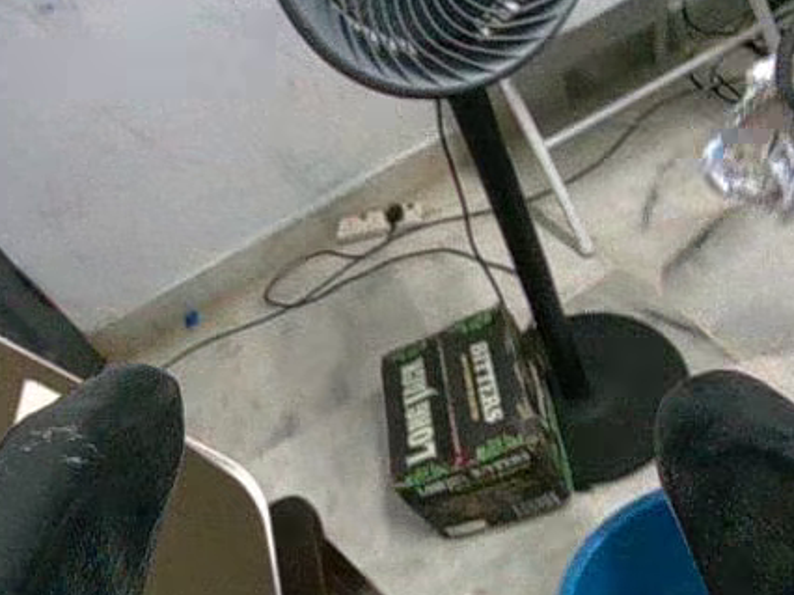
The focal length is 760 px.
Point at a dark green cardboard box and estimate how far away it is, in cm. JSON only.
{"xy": [479, 461], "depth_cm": 85.9}
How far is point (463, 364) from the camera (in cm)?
94.2
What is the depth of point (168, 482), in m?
0.100
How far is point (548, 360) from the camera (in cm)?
96.0
